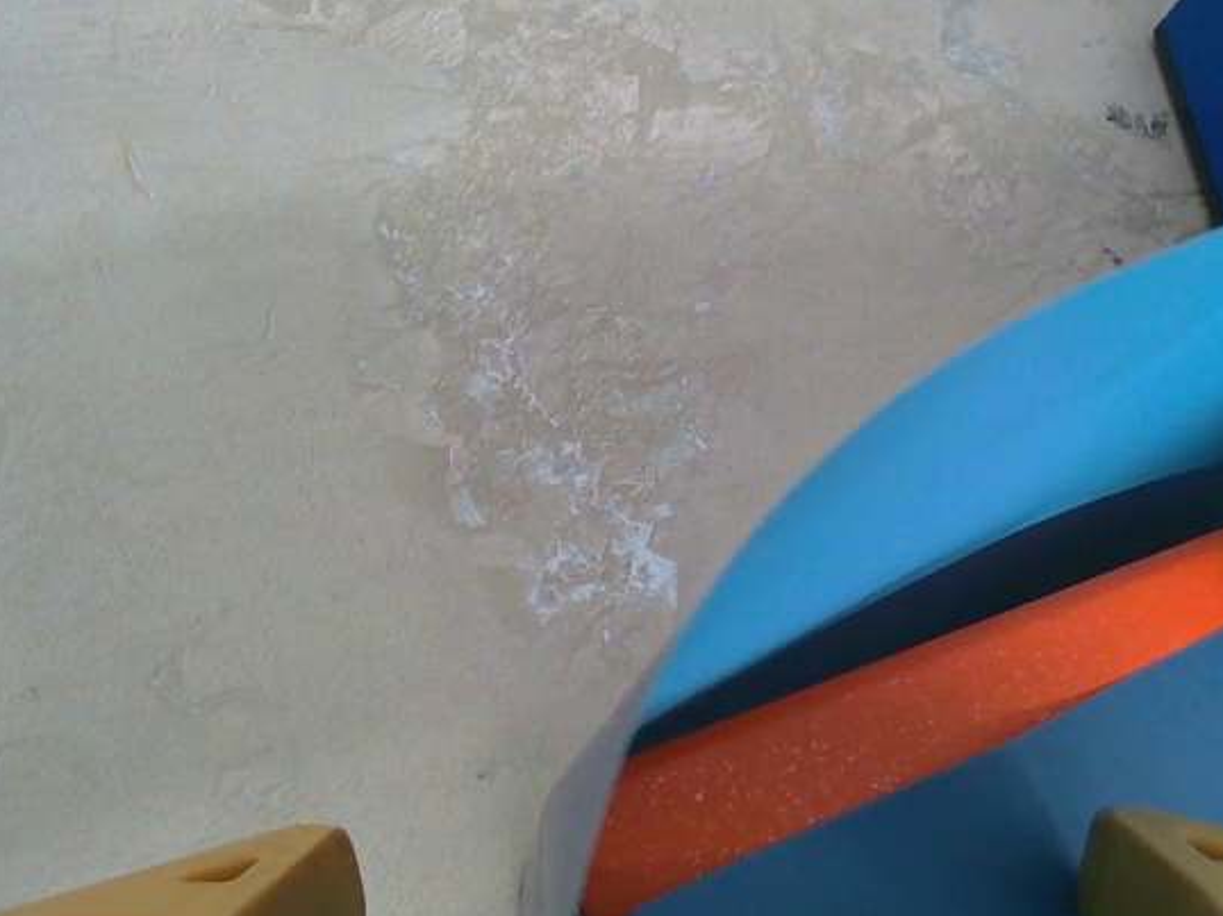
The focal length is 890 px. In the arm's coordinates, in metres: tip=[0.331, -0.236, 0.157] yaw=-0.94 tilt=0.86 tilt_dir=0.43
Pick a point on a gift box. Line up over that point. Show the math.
Gift box: at (987, 721)
Going straight down, the gripper lands at: (712, 856)
Offset right in the picture ≈ 0.031 m
Offset up in the picture ≈ 0.014 m
Picture right, in the arm's axes = (cos(yaw), sin(yaw)) = (cos(-0.94), sin(-0.94)) = (0.590, -0.808)
Picture up, in the arm's axes = (-sin(yaw), cos(yaw)) = (0.808, 0.590)
Move = offset right * picture right + offset up * picture up = 0.031 * (0.590, -0.808) + 0.014 * (0.808, 0.590) = (0.030, -0.017) m
New position = tip + move = (0.331, -0.236) + (0.030, -0.017) = (0.361, -0.253) m
Distance to move = sqrt(0.030^2 + (-0.017)^2) = 0.034 m
Lined up before the move (within 0.02 m)? 0.034 >= 0.02, so no
